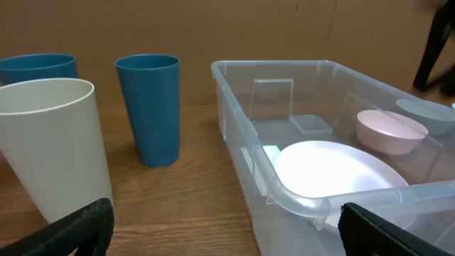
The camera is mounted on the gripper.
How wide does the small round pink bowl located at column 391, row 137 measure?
about 67 millimeters

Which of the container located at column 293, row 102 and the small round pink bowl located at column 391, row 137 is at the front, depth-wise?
the small round pink bowl

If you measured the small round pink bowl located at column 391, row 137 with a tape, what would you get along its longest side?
about 110 millimeters

